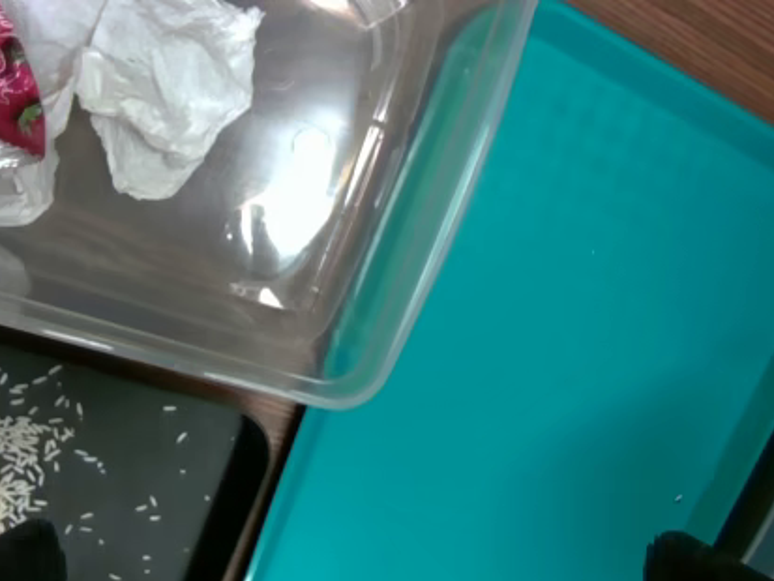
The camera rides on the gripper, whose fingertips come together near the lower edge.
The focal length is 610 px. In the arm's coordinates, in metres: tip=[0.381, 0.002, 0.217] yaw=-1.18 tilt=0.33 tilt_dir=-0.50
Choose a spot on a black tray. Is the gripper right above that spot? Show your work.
Black tray: at (201, 471)
Going straight down, the gripper lands at: (238, 300)
Error right in the picture ≈ -0.022 m
Error up in the picture ≈ -0.090 m
Picture right, in the arm's axes = (cos(yaw), sin(yaw)) = (cos(-1.18), sin(-1.18)) = (0.381, -0.925)
Picture up, in the arm's axes = (-sin(yaw), cos(yaw)) = (0.925, 0.381)
Move = error right × picture right + error up × picture up = -0.022 × (0.381, -0.925) + (-0.090) × (0.925, 0.381) = (-0.092, -0.014) m
Goal = tip + move = (0.381, 0.002) + (-0.092, -0.014) = (0.289, -0.012) m
Length of the move = √((-0.092)² + (-0.014)²) = 0.093 m
Lined up (within 0.02 m)? 0.093 ≥ 0.02, so no
